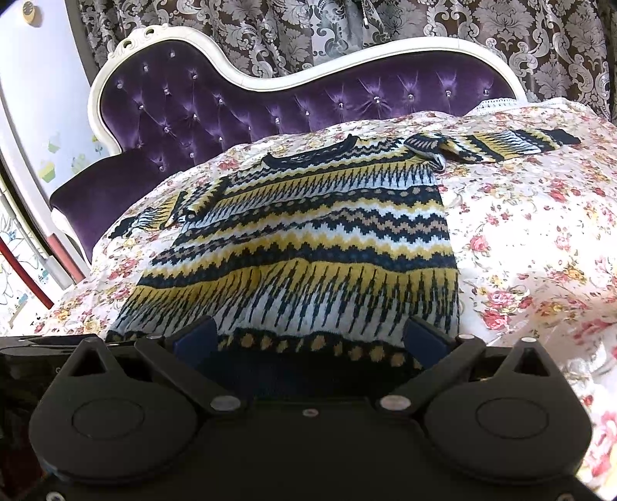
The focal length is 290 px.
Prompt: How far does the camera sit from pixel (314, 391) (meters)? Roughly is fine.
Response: roughly 0.17 meters

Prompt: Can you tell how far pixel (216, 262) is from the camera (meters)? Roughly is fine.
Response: roughly 0.31 meters

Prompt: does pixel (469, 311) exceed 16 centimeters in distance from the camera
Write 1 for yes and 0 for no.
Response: 1

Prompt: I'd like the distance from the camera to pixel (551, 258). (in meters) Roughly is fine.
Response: roughly 0.22 meters

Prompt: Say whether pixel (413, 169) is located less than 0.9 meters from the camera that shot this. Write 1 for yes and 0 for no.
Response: 1

